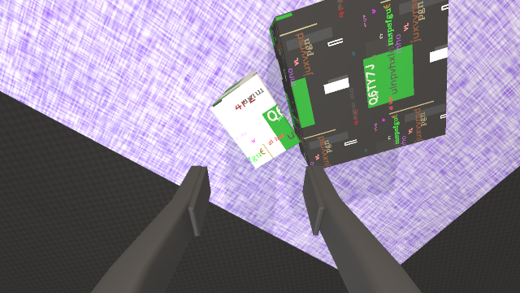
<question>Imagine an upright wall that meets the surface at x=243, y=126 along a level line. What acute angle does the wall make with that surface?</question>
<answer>90°.</answer>
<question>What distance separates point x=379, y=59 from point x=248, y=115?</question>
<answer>12cm.</answer>
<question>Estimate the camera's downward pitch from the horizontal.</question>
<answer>69°.</answer>
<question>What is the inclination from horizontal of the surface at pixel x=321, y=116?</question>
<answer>0°.</answer>
